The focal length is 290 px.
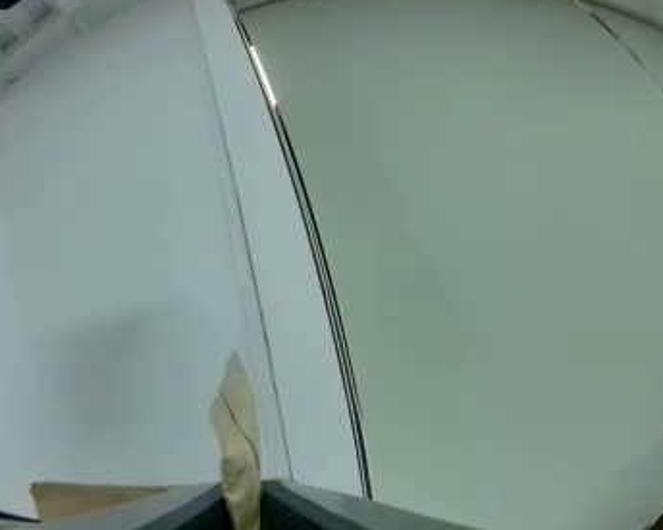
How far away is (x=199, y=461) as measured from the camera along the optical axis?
0.358 meters

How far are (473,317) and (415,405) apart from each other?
21.0cm

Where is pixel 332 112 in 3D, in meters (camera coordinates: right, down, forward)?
(0.014, -0.395, 0.755)

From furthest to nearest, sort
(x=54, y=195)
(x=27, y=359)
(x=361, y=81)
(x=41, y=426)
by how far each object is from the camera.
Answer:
1. (x=361, y=81)
2. (x=54, y=195)
3. (x=27, y=359)
4. (x=41, y=426)

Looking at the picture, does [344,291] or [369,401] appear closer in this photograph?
[369,401]

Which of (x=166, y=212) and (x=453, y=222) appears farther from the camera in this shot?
(x=453, y=222)

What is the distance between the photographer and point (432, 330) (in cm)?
56.6

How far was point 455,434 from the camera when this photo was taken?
0.497m

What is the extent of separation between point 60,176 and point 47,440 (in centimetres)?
67.4

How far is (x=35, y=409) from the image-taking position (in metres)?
0.369

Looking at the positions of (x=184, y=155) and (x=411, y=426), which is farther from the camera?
(x=184, y=155)

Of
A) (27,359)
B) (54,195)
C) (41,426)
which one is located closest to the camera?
(41,426)

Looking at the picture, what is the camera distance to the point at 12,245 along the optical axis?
19.96 inches

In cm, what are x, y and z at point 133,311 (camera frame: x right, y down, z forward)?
(-35.9, 7.3, 44.9)

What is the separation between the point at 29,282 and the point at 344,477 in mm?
803

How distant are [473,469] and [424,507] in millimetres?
120

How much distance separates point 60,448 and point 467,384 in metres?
0.844

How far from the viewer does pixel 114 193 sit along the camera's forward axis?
1.768 ft

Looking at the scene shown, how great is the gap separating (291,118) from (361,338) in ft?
1.889

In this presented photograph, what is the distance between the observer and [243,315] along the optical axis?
0.444 meters

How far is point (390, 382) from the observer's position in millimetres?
530

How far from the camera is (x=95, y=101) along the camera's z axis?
659mm

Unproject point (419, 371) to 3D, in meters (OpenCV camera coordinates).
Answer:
(0.174, 0.195, 0.539)
